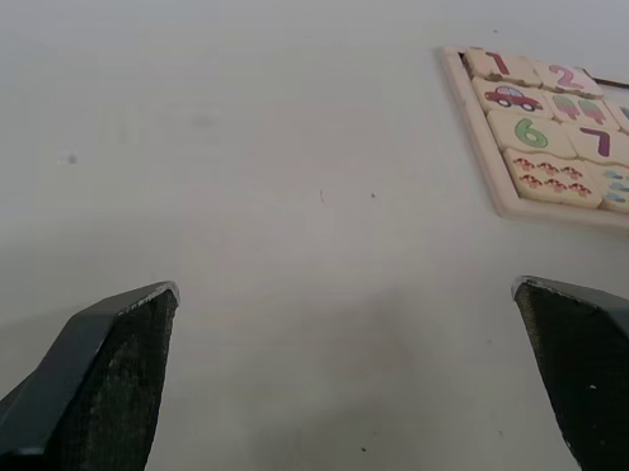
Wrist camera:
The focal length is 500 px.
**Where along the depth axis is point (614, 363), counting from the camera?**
roughly 7.2 cm

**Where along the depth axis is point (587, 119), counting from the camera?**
roughly 24.2 cm

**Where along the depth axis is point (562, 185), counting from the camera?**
roughly 20.1 cm

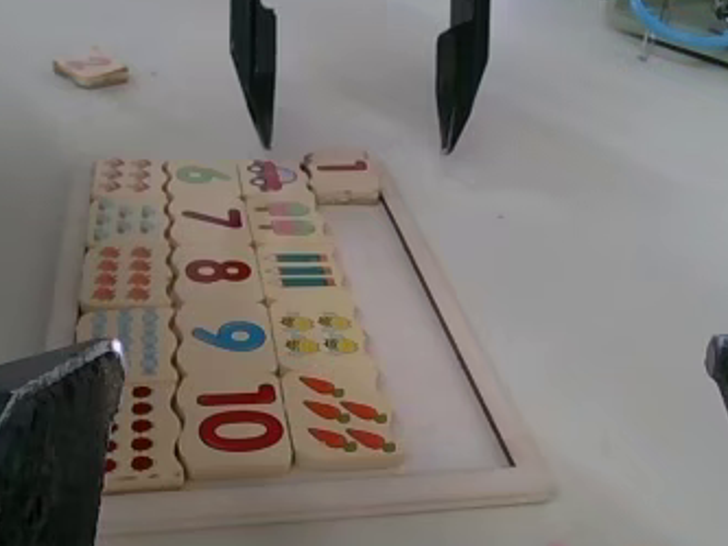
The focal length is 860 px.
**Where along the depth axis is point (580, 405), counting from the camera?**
roughly 25.6 cm

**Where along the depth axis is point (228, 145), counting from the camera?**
roughly 38.6 cm

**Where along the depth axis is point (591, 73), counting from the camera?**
roughly 53.2 cm

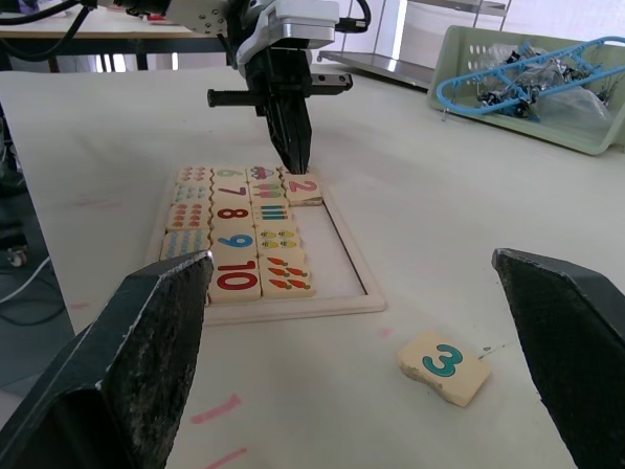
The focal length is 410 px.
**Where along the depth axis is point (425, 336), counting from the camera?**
roughly 20.0 cm

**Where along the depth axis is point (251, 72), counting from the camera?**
roughly 34.4 cm

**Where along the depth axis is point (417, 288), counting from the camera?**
roughly 24.1 cm

